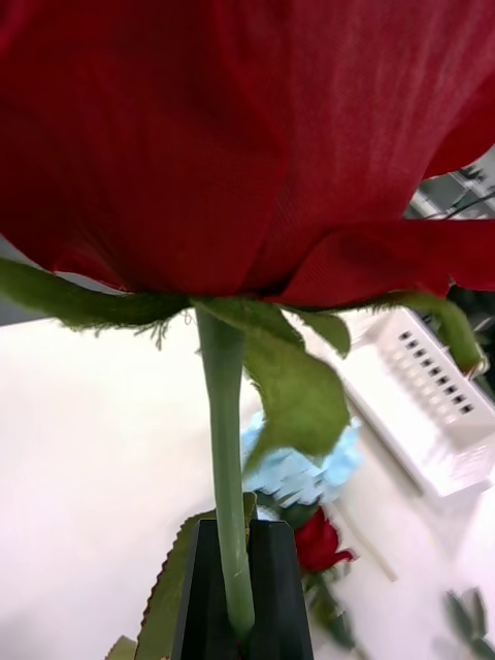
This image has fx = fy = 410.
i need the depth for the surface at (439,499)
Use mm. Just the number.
669
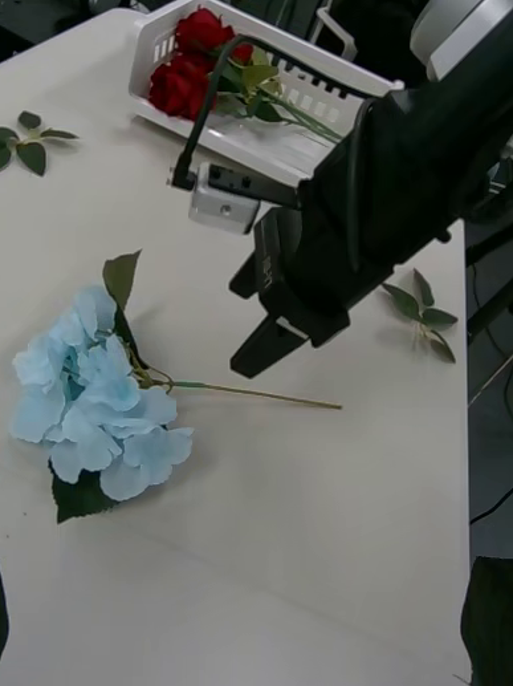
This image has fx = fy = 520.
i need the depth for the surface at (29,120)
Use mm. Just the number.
634
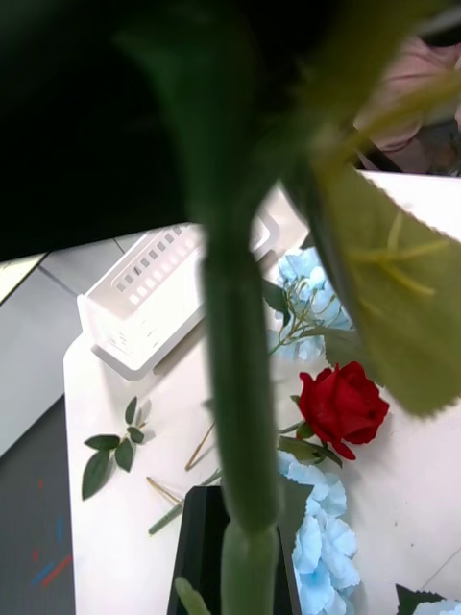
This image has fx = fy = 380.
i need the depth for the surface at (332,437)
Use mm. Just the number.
337
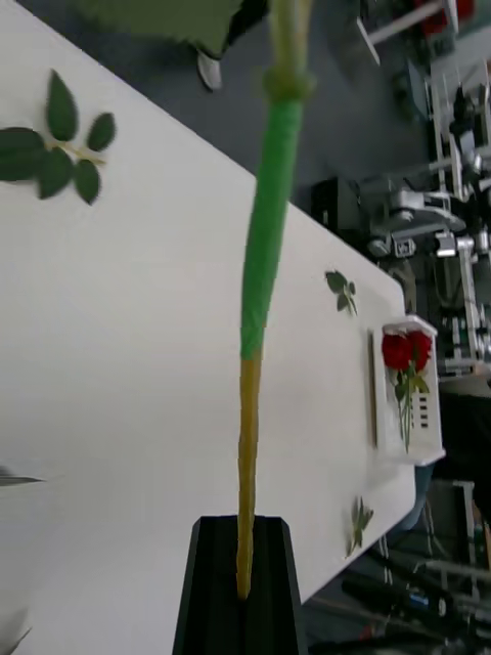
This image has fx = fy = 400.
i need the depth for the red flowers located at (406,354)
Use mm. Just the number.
1008
